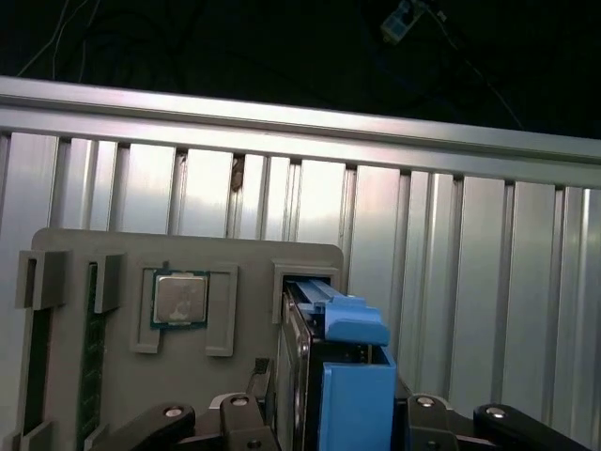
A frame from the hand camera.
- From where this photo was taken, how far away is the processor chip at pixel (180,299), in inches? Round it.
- It's 9 inches away.
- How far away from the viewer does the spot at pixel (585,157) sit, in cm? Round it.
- 28 centimetres or so.
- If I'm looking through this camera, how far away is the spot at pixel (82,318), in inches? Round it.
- Around 10 inches.
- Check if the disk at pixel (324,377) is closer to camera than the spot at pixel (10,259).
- yes
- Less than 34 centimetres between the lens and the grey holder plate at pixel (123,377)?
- yes
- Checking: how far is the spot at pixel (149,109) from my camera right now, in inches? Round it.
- Around 10 inches.
